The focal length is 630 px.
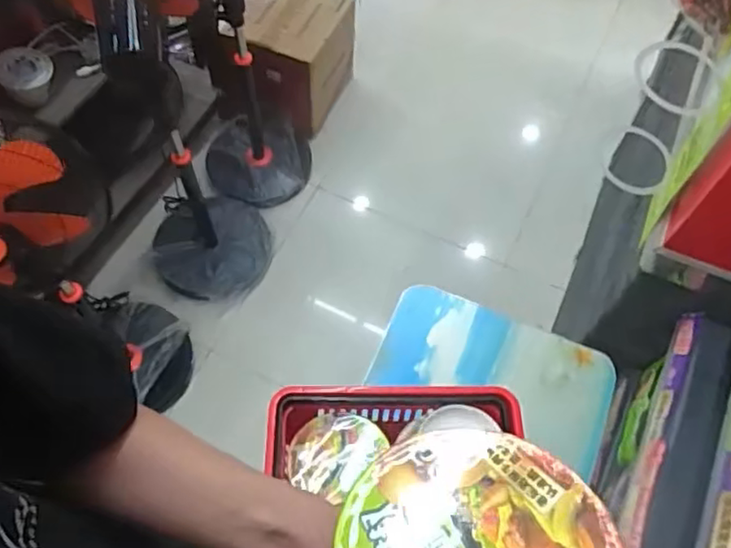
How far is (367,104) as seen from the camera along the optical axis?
1.89 m

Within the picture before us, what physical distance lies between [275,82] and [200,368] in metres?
0.80

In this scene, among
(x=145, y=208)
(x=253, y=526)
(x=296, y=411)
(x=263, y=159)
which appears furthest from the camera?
(x=263, y=159)

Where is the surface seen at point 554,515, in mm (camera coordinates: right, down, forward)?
(91, 117, 310)

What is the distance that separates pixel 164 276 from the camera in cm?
160.3

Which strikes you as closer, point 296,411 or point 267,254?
point 296,411

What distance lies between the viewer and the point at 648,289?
0.98m

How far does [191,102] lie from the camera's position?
174.7 centimetres

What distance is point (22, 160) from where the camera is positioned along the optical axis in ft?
2.44

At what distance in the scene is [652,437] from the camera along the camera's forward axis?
87.4cm

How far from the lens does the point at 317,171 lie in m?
1.81

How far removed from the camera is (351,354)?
1.63 meters

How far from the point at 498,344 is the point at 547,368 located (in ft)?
0.30

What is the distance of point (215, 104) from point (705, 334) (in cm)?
141.3

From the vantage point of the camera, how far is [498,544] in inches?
11.84

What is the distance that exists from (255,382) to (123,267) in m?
0.45

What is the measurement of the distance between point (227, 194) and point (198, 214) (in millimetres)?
148

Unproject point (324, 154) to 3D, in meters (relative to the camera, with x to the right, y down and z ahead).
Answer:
(-0.119, -0.347, 1.814)

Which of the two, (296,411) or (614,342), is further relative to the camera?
(614,342)

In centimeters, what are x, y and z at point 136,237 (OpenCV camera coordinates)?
(-58.9, -9.5, 158.9)

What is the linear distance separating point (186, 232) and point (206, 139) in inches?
15.81

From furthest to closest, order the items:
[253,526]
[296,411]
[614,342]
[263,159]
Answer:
[263,159], [614,342], [296,411], [253,526]

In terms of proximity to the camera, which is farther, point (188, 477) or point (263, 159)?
point (263, 159)
